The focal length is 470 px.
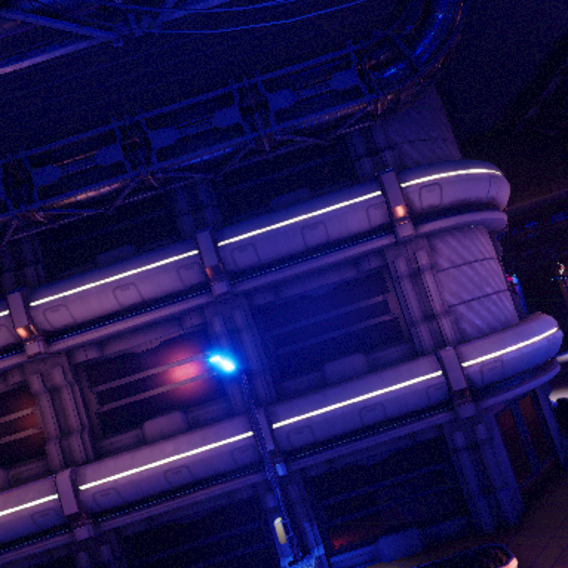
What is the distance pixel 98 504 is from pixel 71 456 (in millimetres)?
1645

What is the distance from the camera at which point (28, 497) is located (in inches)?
465

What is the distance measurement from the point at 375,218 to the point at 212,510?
8734mm

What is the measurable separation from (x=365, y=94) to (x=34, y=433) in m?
12.1

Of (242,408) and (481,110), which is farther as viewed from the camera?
(481,110)

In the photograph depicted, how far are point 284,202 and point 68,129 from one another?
5529 millimetres

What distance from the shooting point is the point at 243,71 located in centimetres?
1227

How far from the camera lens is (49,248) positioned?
13983 mm

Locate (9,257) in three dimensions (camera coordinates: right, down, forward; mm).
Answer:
(-7321, -639, 13730)

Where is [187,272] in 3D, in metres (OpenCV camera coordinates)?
(-2.34, -0.24, 12.22)

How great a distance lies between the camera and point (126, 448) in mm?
12710

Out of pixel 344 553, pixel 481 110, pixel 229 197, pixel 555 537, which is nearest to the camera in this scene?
pixel 555 537

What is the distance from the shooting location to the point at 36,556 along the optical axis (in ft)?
41.5

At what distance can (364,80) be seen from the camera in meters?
10.1

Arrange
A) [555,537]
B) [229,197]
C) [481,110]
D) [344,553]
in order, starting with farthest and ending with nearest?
[481,110] > [229,197] > [344,553] > [555,537]

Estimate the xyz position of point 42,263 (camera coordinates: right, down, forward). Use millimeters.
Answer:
(-6440, -483, 13621)

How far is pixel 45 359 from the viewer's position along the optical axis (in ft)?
43.0

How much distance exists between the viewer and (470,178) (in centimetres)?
1221

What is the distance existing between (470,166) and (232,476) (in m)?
10.1

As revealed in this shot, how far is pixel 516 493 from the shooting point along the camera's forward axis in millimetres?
11452

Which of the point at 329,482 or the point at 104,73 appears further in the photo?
the point at 329,482

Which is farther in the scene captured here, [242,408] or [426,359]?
[242,408]

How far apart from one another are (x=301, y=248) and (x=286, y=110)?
3.38 m
